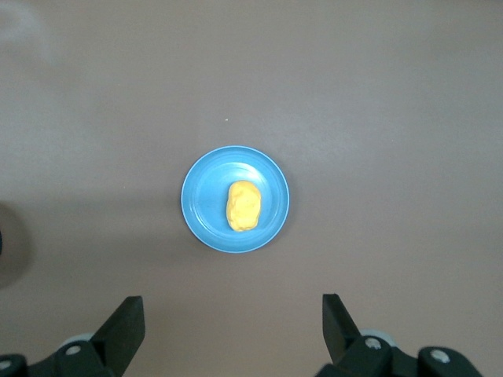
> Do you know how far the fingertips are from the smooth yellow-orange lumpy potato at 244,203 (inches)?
14.5
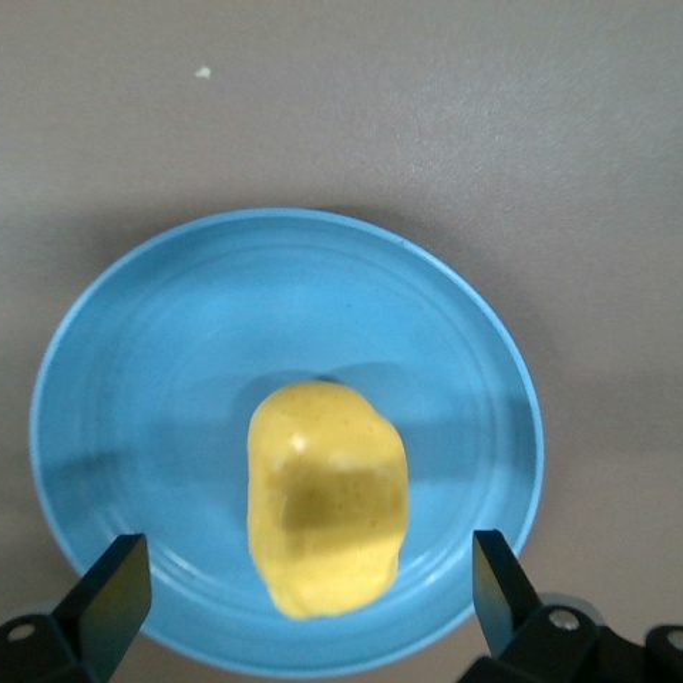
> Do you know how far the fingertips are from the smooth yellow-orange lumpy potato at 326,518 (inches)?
1.0
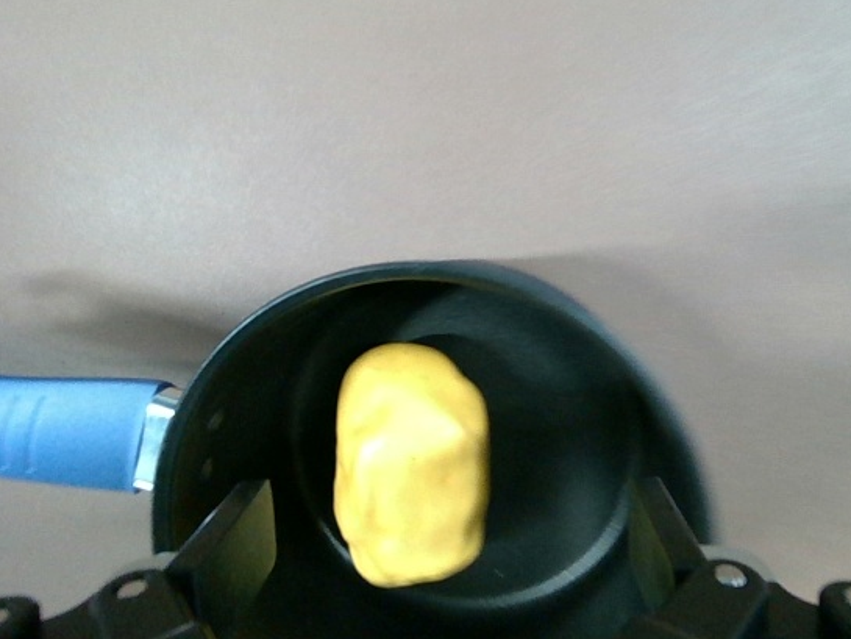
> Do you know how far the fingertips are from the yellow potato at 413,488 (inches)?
1.2
